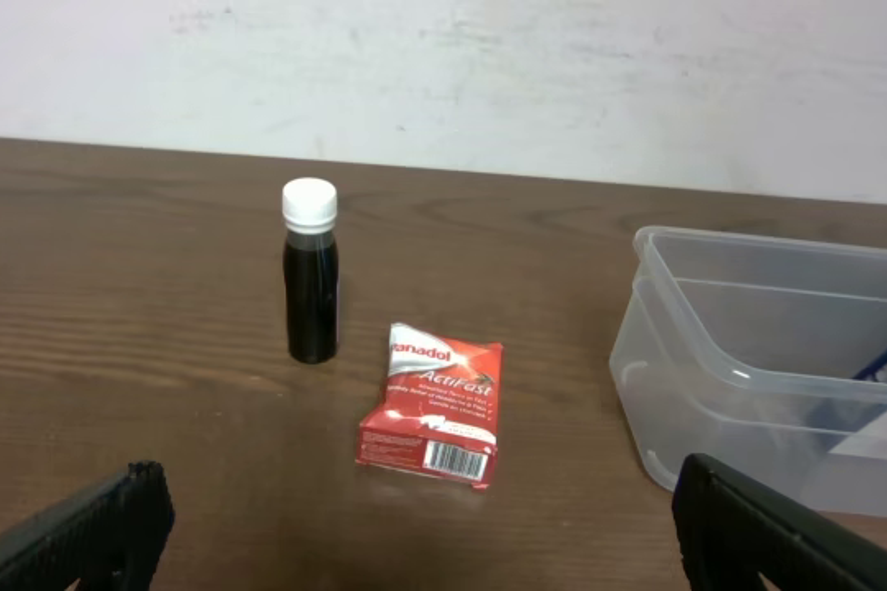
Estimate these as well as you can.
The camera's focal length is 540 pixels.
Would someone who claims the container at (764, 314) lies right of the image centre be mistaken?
no

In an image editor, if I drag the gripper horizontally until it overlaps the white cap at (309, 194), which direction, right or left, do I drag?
left

